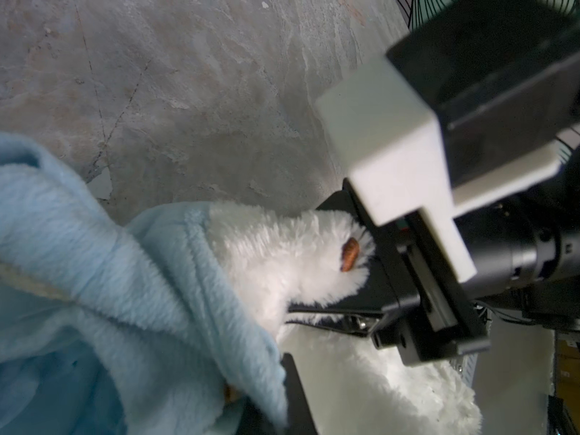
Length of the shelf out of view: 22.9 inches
> Work out how far the spot at (x=502, y=380) is from the camera's viewpoint. Report lengths in cm. A rough figure will do. Reply in plain English.
From where the picture was taken, the spot at (x=502, y=380) is about 49 centimeters away.
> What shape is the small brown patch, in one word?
Oval
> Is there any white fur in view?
Yes, there is.
> What's the distance to the light blue fleece garment near (x=61, y=233) from the camera position in cm? A rough figure will do. Reply in plain English.
The distance between the lens and the light blue fleece garment near (x=61, y=233) is 6 centimeters.
> In three-dimensional space, how far apart are the light blue fleece garment near (x=61, y=233) and the spot at (x=551, y=356) in cm? A rough figure will do. Reply in plain English.
The distance of the light blue fleece garment near (x=61, y=233) from the spot at (x=551, y=356) is about 104 centimeters.
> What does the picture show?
A black and white robotic gripper is next to a fluffy white plush toy and light blue fleece, with a grey marbled surface behind them.
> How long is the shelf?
The shelf is 22.9 inches long.
